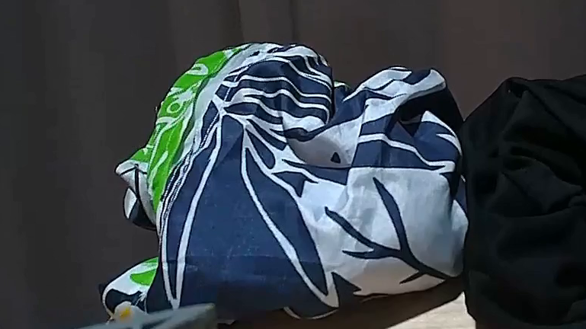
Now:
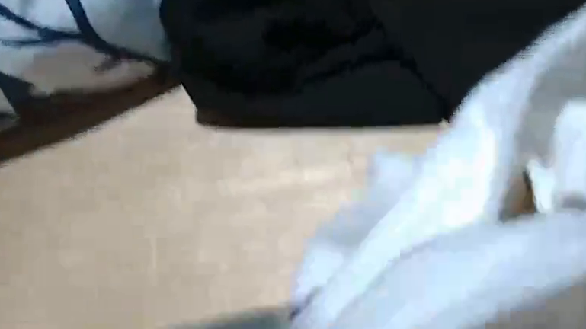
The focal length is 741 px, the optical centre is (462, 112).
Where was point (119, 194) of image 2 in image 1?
out of view
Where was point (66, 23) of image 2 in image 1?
[392, 242]
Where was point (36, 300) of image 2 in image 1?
out of view
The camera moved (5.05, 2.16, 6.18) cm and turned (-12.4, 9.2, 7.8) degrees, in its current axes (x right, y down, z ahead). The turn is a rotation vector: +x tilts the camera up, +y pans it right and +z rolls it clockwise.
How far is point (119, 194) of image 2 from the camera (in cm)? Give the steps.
In image 1: out of view, so can't triangulate
Depth by eye: about 20.4 cm
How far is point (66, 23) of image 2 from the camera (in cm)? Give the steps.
In image 1: (392, 242)
Lens distortion: too large to triangulate
Depth by eye: about 21.7 cm
